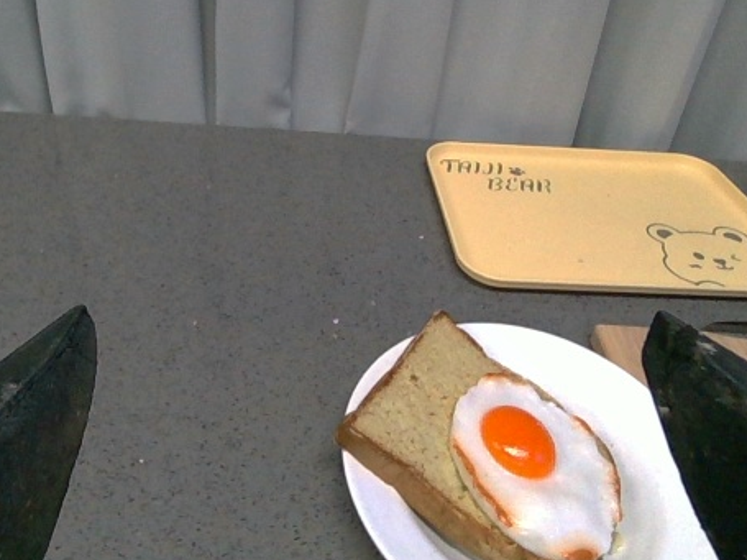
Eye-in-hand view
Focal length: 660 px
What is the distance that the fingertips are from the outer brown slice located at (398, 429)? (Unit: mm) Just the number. 247
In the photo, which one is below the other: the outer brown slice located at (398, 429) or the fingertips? the outer brown slice located at (398, 429)
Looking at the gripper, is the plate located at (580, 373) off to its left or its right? right
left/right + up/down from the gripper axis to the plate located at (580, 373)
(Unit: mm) 168 right and 230 down
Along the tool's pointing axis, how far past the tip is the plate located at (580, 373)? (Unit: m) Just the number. 0.231
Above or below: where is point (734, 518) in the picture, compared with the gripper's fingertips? below
